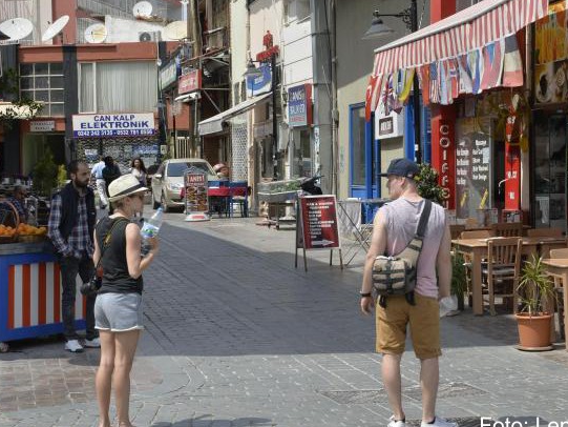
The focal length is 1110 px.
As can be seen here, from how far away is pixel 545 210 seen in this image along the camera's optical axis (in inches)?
630

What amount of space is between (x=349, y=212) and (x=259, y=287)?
7.05 metres

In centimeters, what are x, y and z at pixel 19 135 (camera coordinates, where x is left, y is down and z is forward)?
(1241, -367, 5177)

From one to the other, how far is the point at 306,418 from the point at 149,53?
46.2 metres

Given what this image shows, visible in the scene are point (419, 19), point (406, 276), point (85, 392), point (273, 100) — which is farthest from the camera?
point (273, 100)

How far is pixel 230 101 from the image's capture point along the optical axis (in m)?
39.1

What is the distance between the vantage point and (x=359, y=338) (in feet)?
36.8

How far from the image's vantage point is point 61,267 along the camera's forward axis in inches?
418

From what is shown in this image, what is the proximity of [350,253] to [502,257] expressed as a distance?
23.6 ft

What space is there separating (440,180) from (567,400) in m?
11.3

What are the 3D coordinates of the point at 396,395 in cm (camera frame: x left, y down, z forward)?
(-71, 115, 704)

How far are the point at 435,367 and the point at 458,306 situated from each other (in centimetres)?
600

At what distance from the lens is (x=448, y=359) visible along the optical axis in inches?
393

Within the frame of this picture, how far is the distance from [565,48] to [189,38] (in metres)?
33.9

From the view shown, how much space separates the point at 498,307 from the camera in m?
13.3

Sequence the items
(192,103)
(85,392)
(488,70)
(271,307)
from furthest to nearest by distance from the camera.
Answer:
(192,103) → (488,70) → (271,307) → (85,392)

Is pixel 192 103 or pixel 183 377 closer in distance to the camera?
pixel 183 377

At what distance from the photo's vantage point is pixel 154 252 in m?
7.18

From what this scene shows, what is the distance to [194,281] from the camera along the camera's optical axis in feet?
52.5

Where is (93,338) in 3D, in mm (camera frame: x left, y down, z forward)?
(1859, 1217, 10806)

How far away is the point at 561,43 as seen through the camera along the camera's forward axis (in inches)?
590

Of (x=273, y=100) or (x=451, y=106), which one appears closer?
(x=451, y=106)

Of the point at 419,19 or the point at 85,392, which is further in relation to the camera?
the point at 419,19
